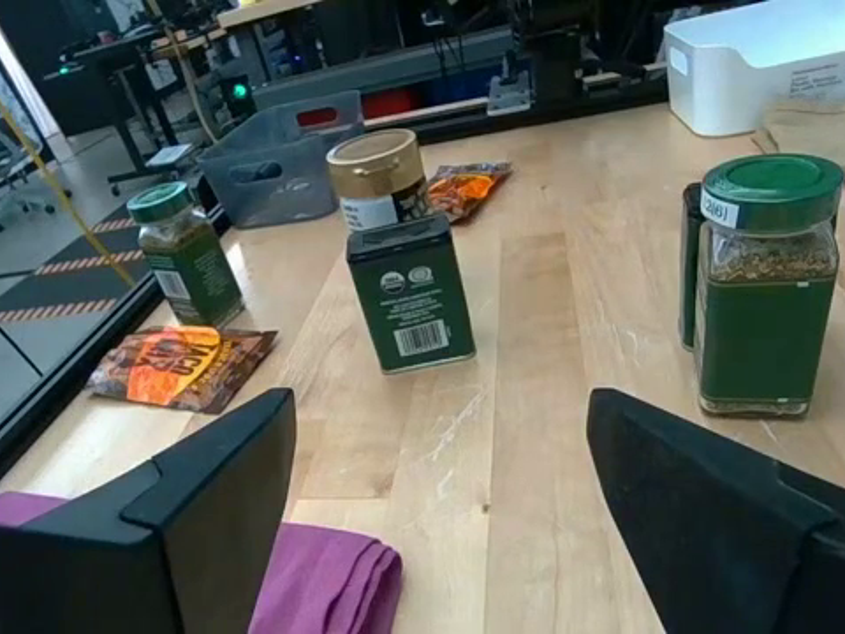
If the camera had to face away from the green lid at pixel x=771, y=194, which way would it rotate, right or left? Left.
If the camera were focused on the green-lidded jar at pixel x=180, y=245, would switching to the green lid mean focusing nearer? Yes.
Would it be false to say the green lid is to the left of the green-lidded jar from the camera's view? Yes.
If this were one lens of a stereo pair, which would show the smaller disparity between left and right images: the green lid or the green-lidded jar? The green-lidded jar.
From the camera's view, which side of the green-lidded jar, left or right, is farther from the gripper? Left.
